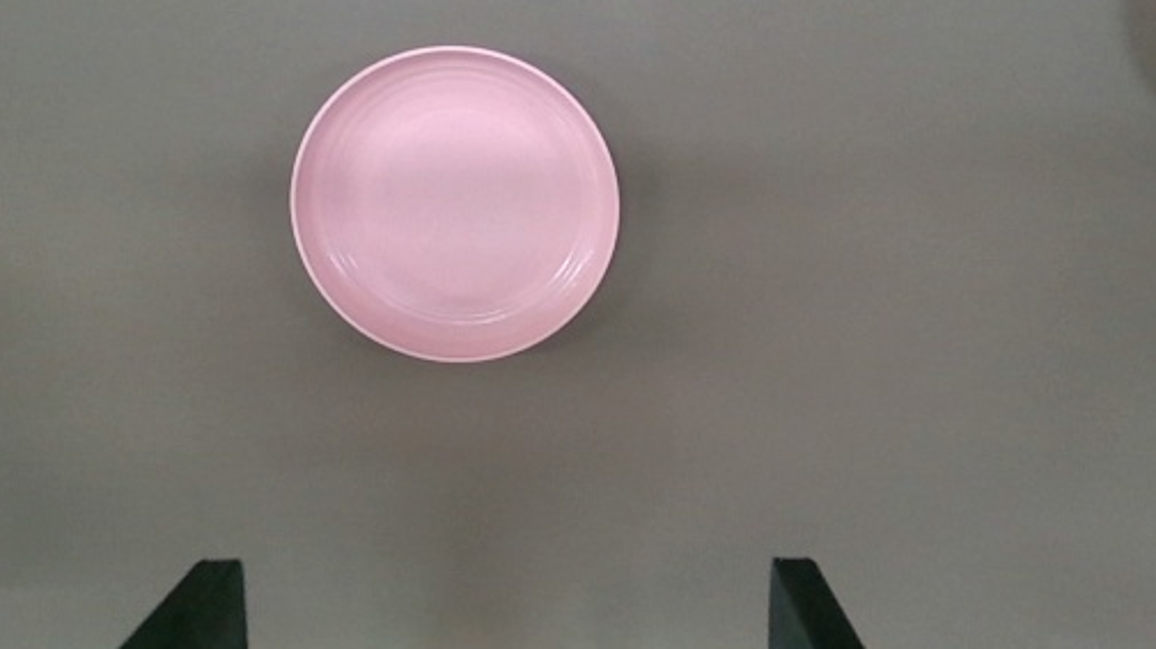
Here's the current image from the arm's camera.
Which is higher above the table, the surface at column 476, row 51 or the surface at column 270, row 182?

surface at column 476, row 51

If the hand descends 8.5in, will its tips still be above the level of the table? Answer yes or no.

Yes

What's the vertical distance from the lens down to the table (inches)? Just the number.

21.7

